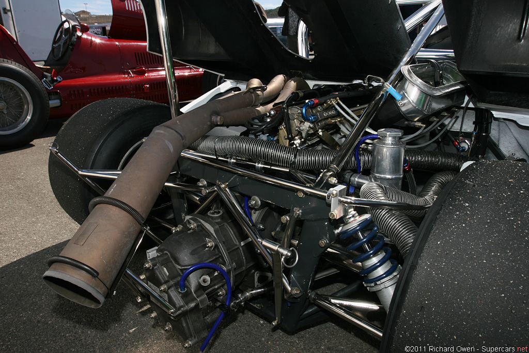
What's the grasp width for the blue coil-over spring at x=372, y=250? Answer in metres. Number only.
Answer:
0.09
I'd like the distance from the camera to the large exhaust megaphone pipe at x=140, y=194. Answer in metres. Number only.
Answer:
1.26
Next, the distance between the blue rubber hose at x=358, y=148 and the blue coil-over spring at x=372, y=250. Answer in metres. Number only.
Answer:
0.40
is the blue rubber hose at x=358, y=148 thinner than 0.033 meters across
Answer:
yes
